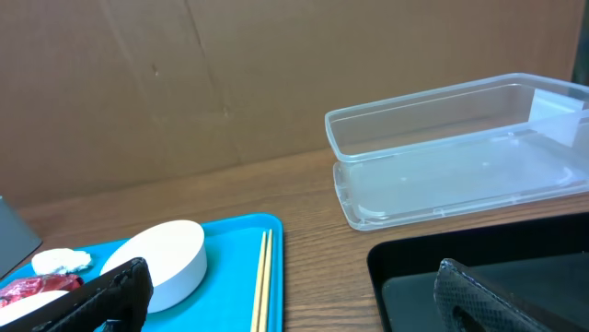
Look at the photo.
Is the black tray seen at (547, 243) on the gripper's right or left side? Right
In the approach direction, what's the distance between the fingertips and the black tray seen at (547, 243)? 15.6 centimetres
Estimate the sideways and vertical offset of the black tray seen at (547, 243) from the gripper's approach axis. Right by 24.3 centimetres, down by 11.4 centimetres
